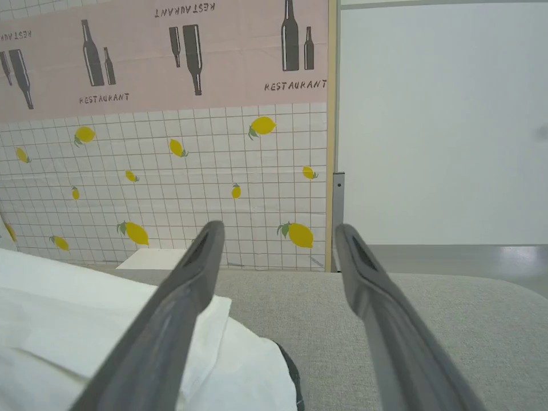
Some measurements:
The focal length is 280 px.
**Is the spot at [134, 51] less than 200 centimeters out from the lens? (yes/no)**
Yes

**Tell me which of the spot at [238, 171] and the spot at [484, 232] sits nearer to the lens.**
The spot at [238, 171]

**What's the depth to the spot at [399, 238] in cm?**
113.4 centimeters

